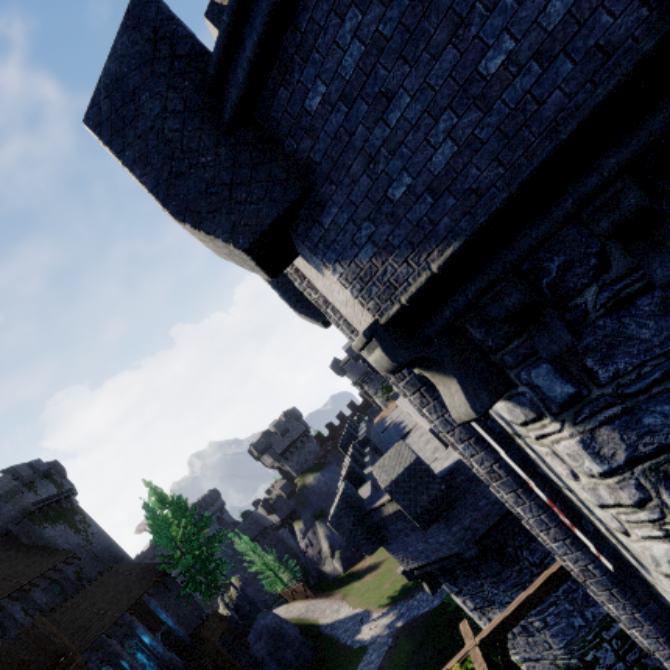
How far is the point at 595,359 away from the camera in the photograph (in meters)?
4.25

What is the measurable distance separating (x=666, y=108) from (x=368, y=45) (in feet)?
6.60

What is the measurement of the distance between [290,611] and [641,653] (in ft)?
139

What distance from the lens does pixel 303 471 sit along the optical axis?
5934 centimetres

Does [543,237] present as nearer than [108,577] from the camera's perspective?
Yes

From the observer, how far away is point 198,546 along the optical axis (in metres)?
41.3

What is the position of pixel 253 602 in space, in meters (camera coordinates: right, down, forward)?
(-7.40, 24.39, 43.24)

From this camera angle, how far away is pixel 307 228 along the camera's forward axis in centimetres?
482

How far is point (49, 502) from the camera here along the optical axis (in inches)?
1656

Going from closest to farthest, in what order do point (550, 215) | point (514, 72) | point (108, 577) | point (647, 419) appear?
1. point (514, 72)
2. point (550, 215)
3. point (647, 419)
4. point (108, 577)

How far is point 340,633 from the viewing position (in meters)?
39.0

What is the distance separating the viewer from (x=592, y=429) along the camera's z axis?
453cm

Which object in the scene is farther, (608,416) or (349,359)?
(349,359)

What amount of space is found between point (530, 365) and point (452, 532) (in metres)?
11.0

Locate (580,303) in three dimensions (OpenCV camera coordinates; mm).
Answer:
(2074, -252, 4131)

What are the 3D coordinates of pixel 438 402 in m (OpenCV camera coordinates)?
(1.44, 0.96, 6.71)

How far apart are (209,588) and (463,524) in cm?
3234

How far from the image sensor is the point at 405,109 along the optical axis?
383 centimetres

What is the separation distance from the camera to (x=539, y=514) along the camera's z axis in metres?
6.54

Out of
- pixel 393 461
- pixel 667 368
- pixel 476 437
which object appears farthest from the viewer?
pixel 393 461

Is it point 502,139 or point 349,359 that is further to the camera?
point 349,359

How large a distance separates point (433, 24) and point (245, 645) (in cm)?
4220

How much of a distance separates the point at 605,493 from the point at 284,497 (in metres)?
57.0
